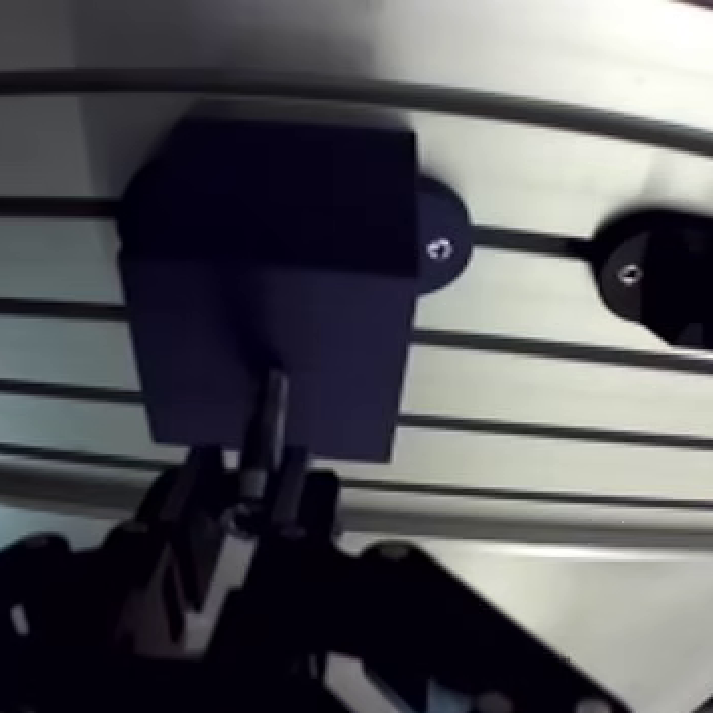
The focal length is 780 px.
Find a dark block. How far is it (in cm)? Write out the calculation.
Position in the image: (267, 207)
Endpoints: (123, 277), (416, 297)
Apparent span = sqrt((416 - 123)^2 + (297 - 277)^2) = 294 px
Physical span ≈ 7.3 cm
Depth = focal length * physical span / apparent span = 780 * 7.3 / 294 = 19.4 cm
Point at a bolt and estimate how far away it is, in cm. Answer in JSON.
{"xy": [592, 709], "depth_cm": 9.4}
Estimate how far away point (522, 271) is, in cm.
27.0
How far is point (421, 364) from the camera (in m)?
0.307
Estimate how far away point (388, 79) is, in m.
0.214
